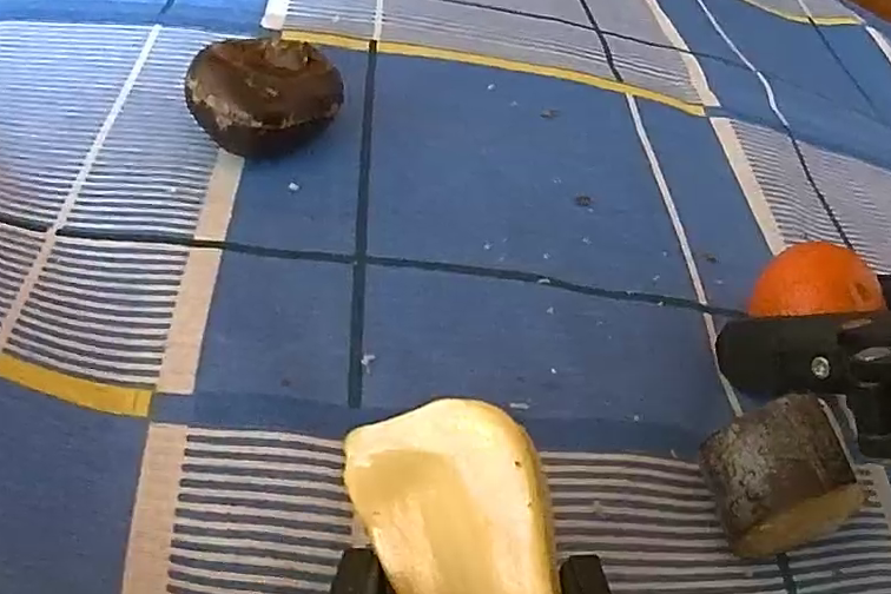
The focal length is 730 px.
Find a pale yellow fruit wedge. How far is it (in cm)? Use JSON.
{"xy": [449, 500], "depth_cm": 10.4}
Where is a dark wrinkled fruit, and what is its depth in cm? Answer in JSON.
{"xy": [259, 96], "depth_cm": 17.3}
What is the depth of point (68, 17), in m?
0.206
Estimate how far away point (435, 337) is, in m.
0.163
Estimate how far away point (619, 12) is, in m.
0.299
